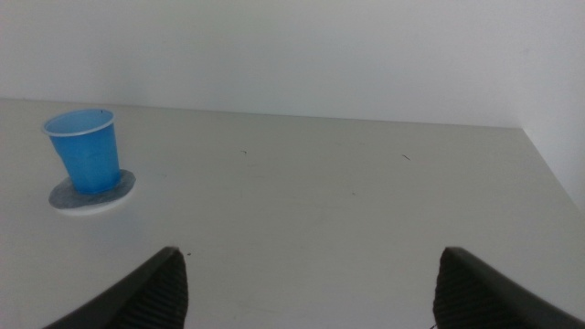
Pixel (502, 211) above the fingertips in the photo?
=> Yes.
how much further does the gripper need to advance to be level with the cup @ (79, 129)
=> 318 millimeters ahead.
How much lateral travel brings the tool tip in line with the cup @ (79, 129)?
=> Roughly 230 millimeters left for the cup @ (79, 129).
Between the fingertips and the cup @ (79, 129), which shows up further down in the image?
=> In the image, the fingertips appear further down.
